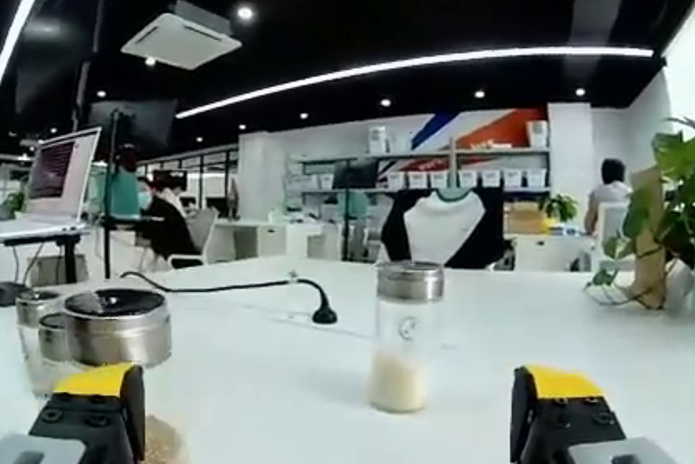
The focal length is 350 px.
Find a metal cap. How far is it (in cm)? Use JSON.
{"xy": [415, 281], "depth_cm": 24.8}
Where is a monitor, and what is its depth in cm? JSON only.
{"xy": [55, 192], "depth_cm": 70.2}
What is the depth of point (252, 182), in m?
5.747
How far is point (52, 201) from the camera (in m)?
0.699
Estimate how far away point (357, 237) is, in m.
4.624
